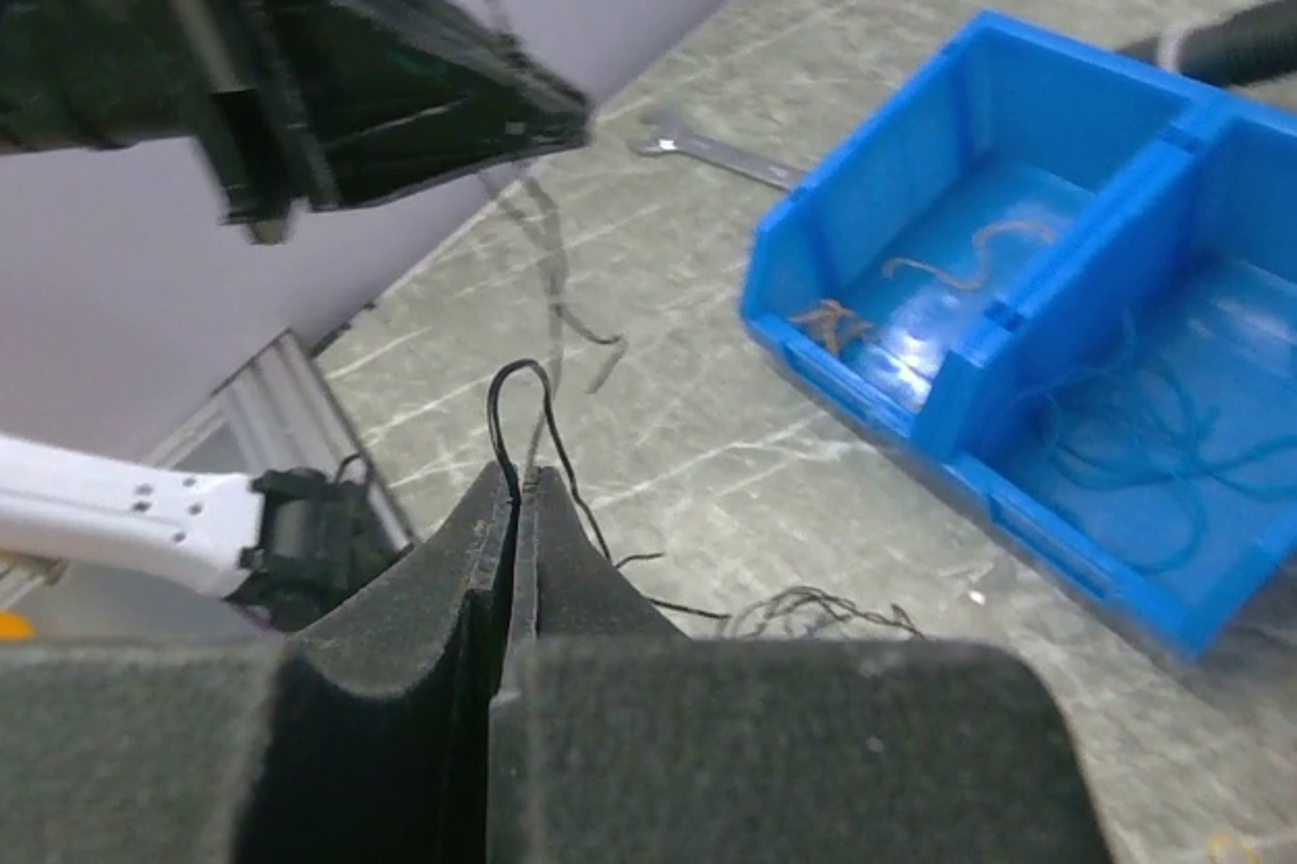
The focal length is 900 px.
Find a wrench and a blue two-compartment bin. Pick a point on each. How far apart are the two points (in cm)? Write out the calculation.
Wrench: at (676, 137), depth: about 76.6 cm
Blue two-compartment bin: at (1084, 272), depth: about 45.6 cm
Difference across the image: about 22.2 cm
Depth difference = 76.6 - 45.6 = 31.0 cm
Straight-line distance = sqrt(difference across the image^2 + depth difference^2) = sqrt(22.2^2 + 31.0^2) = 38.1 cm
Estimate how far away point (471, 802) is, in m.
0.059
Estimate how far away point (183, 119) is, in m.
0.240
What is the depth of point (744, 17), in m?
0.810
